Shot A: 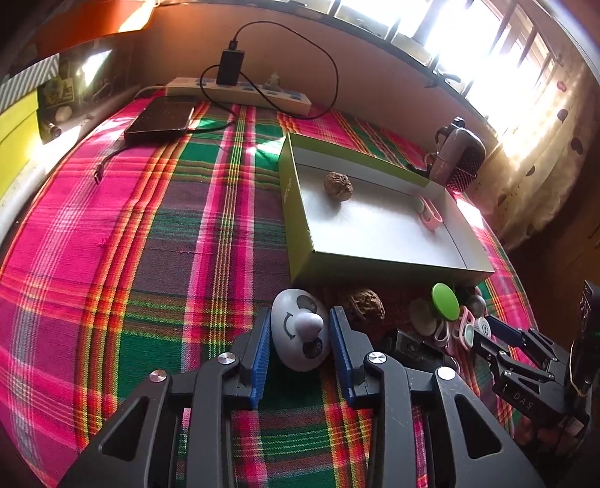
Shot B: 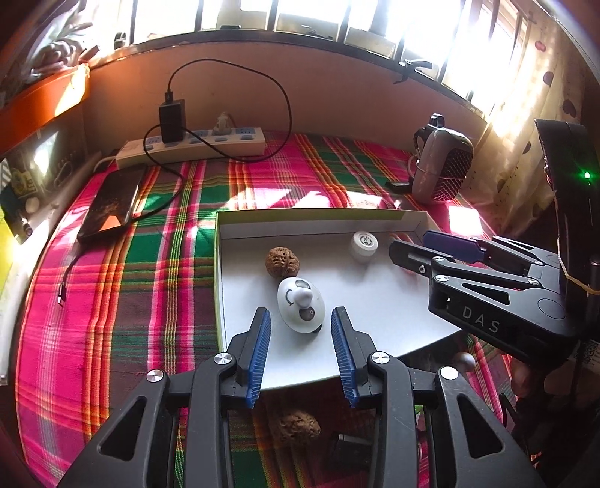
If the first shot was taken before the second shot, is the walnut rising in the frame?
No
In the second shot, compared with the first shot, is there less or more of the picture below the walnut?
Less
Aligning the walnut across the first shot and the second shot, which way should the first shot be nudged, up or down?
Down
